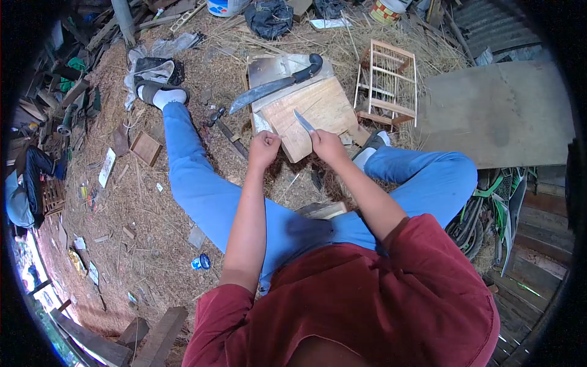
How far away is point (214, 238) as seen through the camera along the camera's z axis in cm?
47.6

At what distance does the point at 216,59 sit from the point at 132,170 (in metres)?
0.669

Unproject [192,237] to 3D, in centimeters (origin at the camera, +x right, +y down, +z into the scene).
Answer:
(-45.5, 22.9, 73.0)

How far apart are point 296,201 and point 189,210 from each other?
421 mm

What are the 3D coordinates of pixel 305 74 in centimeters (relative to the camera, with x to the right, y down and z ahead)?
(3.8, -37.3, 55.0)

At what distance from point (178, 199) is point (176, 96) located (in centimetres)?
47.5

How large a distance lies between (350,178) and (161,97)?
0.806 metres

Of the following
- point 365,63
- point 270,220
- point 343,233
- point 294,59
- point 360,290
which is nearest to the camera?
point 360,290

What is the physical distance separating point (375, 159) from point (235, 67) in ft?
2.334

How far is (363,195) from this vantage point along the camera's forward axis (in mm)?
412

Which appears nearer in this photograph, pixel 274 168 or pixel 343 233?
pixel 343 233

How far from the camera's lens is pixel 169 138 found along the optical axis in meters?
0.530

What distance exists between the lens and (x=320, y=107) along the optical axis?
0.561 metres

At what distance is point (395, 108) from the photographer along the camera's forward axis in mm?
587

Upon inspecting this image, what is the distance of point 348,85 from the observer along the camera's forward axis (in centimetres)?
78.9

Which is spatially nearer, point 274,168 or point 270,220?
point 270,220

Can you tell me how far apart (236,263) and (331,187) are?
1.704ft

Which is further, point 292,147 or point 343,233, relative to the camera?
point 292,147

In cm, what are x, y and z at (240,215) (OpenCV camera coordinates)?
(-12.5, 6.8, 42.1)

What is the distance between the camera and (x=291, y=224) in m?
0.466

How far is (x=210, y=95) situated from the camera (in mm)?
710

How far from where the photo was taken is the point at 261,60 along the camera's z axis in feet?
1.661

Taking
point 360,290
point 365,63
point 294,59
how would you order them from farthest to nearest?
point 365,63 > point 294,59 > point 360,290
